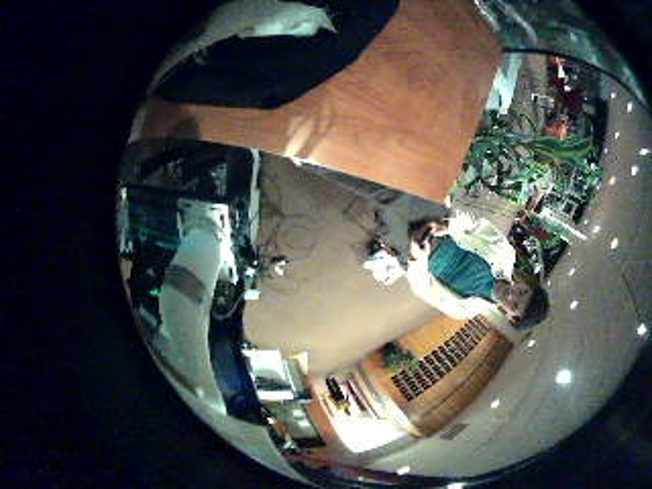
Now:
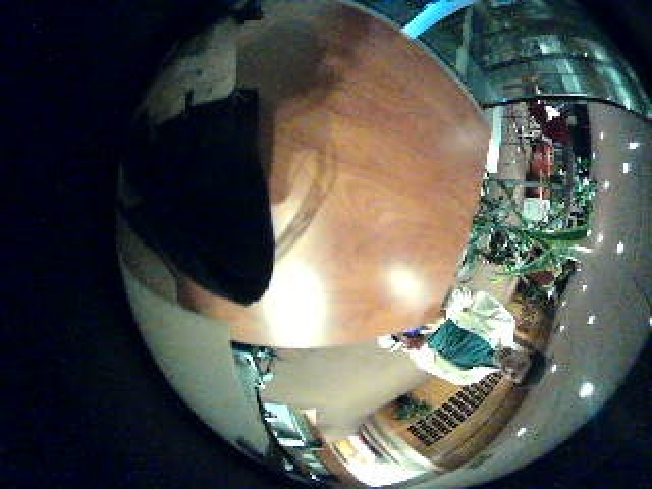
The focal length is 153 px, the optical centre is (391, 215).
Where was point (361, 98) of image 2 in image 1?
out of view
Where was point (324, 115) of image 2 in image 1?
out of view
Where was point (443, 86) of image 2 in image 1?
out of view
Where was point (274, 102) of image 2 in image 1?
out of view
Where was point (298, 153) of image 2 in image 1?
out of view
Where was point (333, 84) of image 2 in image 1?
out of view
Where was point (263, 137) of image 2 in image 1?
out of view
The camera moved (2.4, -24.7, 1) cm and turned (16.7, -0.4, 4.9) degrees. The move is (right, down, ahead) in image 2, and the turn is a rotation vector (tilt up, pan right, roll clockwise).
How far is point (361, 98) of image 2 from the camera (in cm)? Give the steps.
In image 1: out of view, so can't triangulate
Depth ≈ 18.0 cm
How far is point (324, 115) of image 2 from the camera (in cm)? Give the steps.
In image 1: out of view, so can't triangulate
Depth ≈ 16.2 cm
